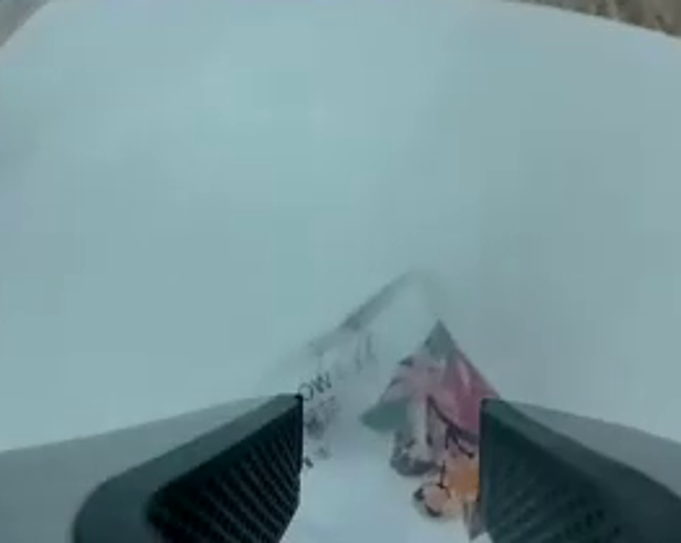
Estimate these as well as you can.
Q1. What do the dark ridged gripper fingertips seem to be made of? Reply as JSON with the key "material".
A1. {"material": "rubber or plastic"}

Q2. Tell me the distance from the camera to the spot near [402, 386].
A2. Roughly 122 millimetres.

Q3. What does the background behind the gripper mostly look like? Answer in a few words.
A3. A smooth, pale bluish-white surface

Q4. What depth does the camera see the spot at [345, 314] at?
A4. Roughly 134 millimetres.

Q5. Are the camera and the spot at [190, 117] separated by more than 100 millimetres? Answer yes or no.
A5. Yes.

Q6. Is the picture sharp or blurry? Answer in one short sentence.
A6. The picture is hazy and blurry, with little fine detail.

